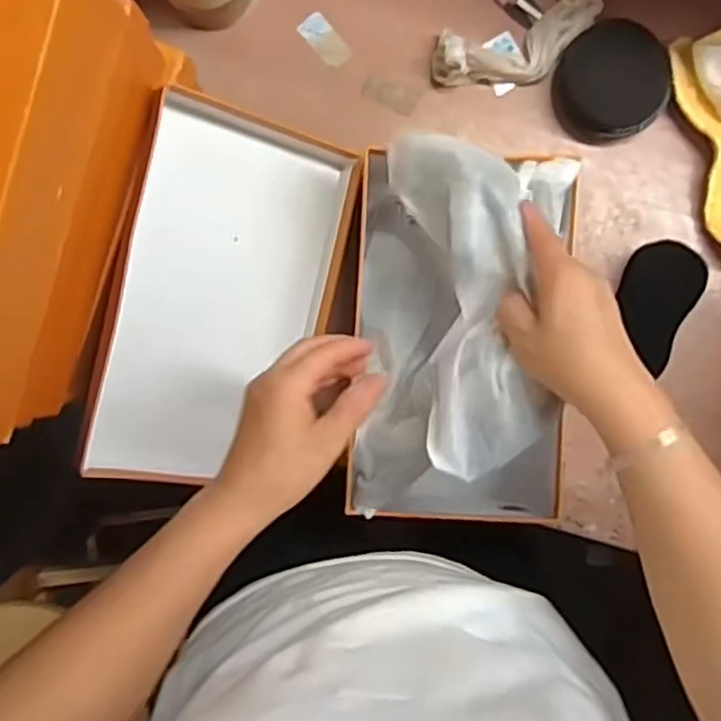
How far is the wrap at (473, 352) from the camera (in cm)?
49.4
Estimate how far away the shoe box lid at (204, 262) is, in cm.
58.0
